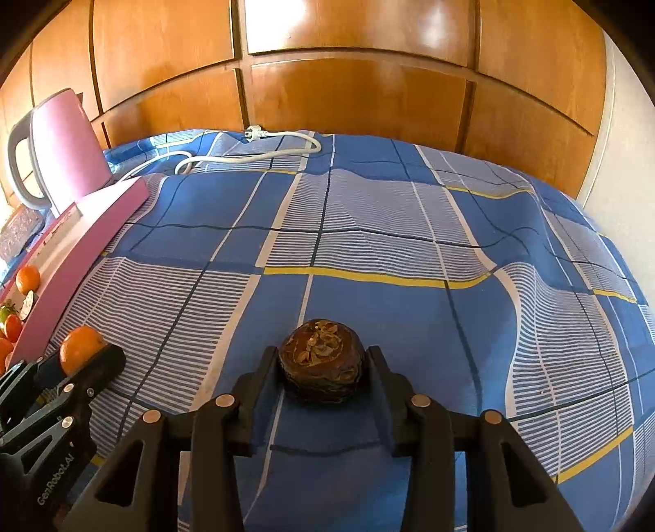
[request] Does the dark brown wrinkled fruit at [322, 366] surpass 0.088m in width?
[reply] Nope.
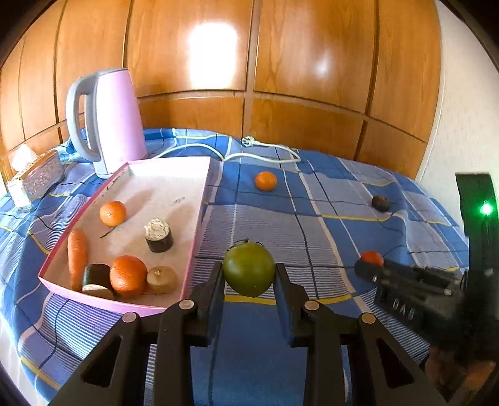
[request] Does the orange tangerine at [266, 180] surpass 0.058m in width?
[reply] Nope.
